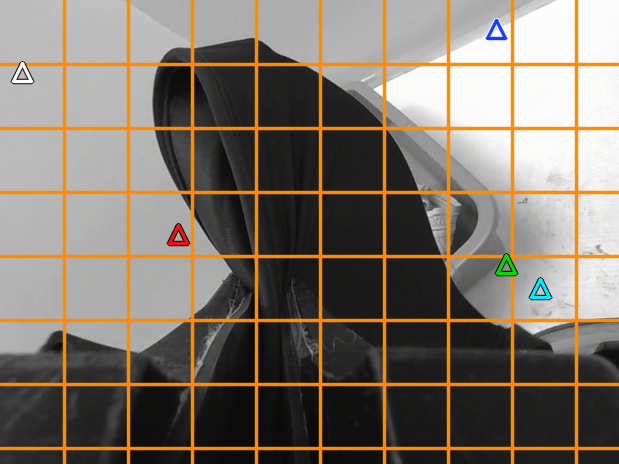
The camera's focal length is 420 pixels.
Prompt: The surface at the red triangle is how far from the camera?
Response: 72.3 centimetres

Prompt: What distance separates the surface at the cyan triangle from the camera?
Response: 45.2 centimetres

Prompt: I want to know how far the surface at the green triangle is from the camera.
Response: 48.7 centimetres

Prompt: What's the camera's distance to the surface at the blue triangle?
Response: 61.9 centimetres

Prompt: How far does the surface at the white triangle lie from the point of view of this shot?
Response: 58.0 centimetres

